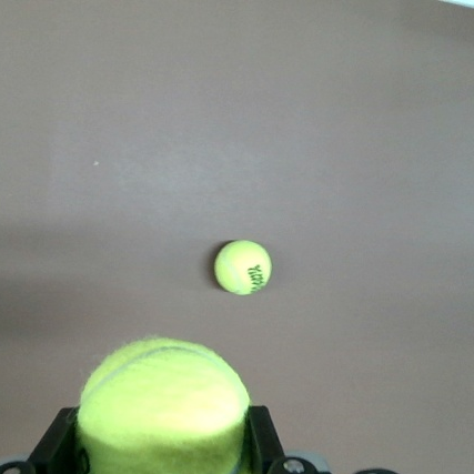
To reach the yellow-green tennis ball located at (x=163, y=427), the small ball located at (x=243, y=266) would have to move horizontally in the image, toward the left.
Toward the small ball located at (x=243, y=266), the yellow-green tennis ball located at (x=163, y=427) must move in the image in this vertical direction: up.
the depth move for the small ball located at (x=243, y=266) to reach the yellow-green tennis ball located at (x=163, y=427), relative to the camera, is closer
